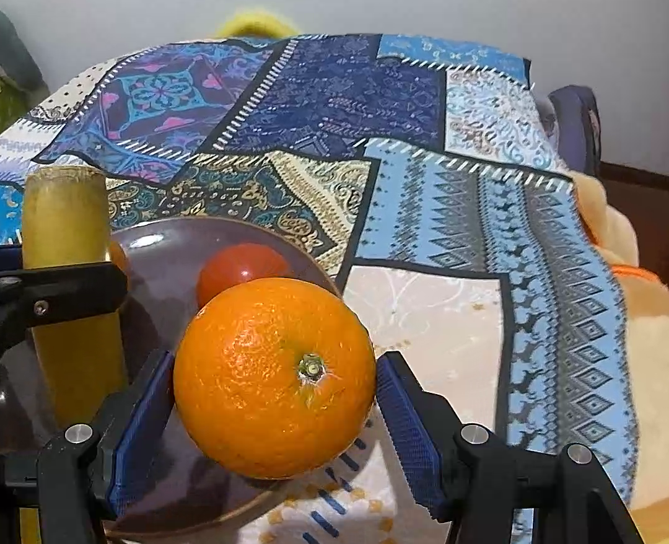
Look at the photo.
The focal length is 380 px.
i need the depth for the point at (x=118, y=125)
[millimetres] 326 mm
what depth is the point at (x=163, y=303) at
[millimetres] 201 mm
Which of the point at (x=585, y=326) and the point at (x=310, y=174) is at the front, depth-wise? the point at (x=585, y=326)
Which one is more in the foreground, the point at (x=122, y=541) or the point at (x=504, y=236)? the point at (x=122, y=541)
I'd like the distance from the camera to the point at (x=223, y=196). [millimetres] 275 mm
